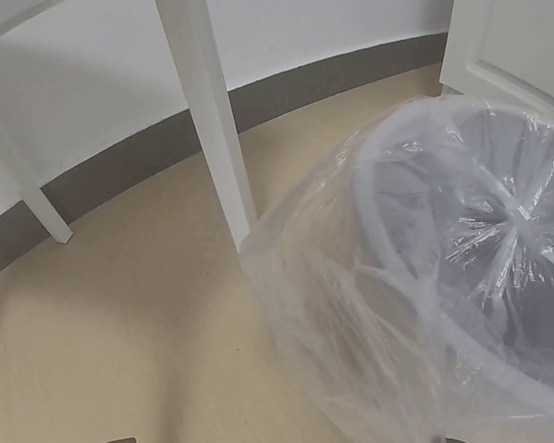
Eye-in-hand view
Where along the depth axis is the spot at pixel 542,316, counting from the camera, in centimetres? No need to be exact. 20 centimetres
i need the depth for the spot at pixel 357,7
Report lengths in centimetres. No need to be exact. 63 centimetres
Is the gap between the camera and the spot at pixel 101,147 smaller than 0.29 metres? no
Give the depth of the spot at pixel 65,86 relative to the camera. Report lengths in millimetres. 431 millimetres
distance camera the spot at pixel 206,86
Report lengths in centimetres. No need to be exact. 23 centimetres
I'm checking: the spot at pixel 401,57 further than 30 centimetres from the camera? yes
